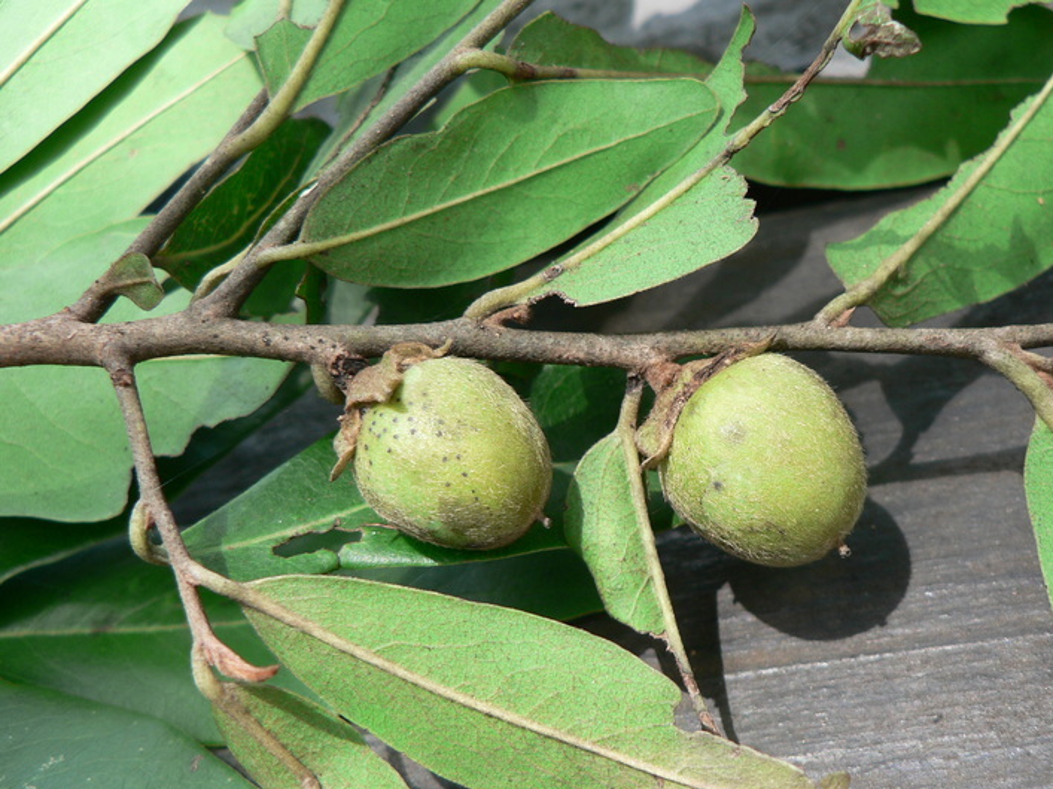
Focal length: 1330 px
The real width of the green fruit seen at column 766, row 463 is roughly 1.0 inches.
The distance between the lens and the green leaf seen at column 523, row 707 is 6.5 inches.
Relative to the camera, the fruit calyx seen at column 376, row 393 sits at a depth of 6.6 inches.
Looking through the camera, the leaf midrib seen at column 508, row 713 is about 6.5 inches away.
